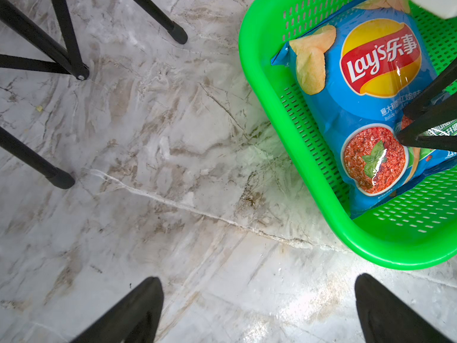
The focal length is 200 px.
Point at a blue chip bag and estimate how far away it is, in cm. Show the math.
Location: (359, 62)
Opposite edges: (331, 15), (418, 182)
Span in pixels = sqrt((418 - 331)**2 + (182 - 15)**2) = 188 px
Actual span ~ 18.9 cm
Distance = focal length * actual span / span in pixels = 200 * 18.9 / 188 = 20.1 cm
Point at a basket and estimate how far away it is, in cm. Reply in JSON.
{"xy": [408, 234], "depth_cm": 17.3}
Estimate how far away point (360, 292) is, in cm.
8.8
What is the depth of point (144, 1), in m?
0.223
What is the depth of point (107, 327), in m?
0.064
